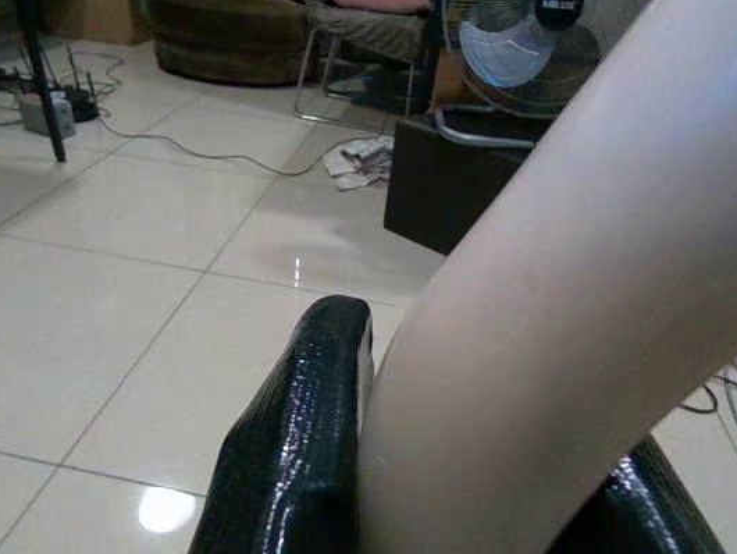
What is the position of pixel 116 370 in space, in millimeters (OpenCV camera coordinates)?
(-404, 150, 907)

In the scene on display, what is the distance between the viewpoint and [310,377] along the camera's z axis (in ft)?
0.215

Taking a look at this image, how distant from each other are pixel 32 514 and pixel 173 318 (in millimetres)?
379

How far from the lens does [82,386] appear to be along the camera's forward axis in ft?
2.880

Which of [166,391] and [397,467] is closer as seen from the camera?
[397,467]

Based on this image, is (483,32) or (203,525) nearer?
(203,525)

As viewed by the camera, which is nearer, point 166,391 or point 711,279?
point 711,279

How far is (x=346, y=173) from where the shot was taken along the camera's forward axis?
155.0 cm

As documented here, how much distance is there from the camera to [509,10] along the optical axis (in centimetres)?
105.6

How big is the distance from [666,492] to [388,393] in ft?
0.107

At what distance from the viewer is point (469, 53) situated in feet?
3.640

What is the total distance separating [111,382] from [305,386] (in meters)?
0.928

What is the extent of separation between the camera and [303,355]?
0.069 meters

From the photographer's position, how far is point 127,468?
78.0cm

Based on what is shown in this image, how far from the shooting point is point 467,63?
44.19 inches

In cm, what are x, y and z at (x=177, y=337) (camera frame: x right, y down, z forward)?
(-33.0, 10.4, 97.6)

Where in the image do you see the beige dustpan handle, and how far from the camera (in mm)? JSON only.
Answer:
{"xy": [581, 331], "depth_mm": 58}

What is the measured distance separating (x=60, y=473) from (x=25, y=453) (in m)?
0.066

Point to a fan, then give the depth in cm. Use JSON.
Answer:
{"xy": [554, 4], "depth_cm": 101.2}
